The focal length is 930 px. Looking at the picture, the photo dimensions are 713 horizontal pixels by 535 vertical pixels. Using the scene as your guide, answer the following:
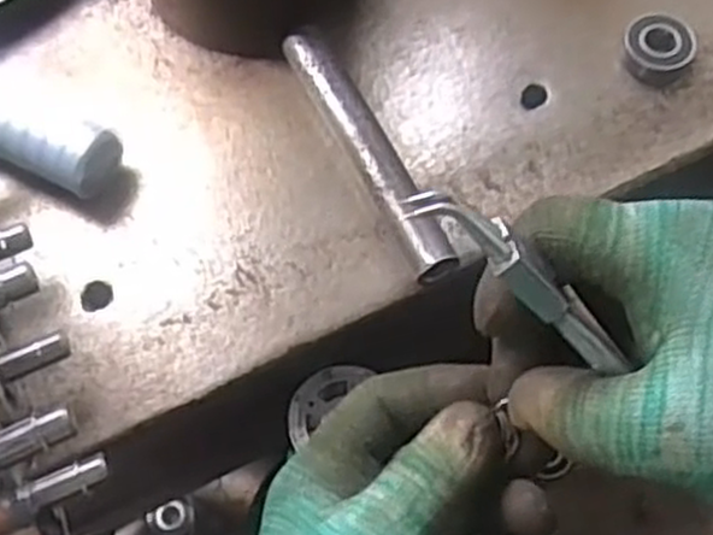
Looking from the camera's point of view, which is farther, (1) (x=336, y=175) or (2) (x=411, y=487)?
(1) (x=336, y=175)

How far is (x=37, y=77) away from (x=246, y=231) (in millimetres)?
131

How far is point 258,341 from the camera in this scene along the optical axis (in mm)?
398

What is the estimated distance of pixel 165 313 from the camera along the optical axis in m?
0.404

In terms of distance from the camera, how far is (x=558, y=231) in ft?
0.909

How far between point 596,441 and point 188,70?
0.286 m

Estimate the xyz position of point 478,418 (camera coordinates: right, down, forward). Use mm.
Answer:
(40, 50, 304)

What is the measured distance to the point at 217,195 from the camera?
430mm

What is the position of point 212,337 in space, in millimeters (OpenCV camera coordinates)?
(-62, 30, 399)

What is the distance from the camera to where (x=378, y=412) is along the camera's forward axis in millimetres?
329

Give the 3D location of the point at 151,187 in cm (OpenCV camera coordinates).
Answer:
(-9.6, -3.7, 43.3)

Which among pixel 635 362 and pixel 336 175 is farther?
pixel 336 175

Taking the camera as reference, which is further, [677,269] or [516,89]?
[516,89]

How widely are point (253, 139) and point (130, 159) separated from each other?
59mm

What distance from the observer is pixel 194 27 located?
0.454 meters

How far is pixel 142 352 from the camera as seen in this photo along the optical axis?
0.397 m

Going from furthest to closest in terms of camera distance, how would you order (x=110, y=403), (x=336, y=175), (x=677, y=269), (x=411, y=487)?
(x=336, y=175), (x=110, y=403), (x=411, y=487), (x=677, y=269)

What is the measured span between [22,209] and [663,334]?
29.8 centimetres

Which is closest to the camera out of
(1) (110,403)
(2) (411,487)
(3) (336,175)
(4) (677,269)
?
(4) (677,269)

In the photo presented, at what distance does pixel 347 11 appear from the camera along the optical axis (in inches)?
18.39

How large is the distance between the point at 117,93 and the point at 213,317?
0.422ft

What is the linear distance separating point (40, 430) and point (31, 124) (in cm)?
16.2

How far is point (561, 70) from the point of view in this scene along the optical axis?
0.453 metres
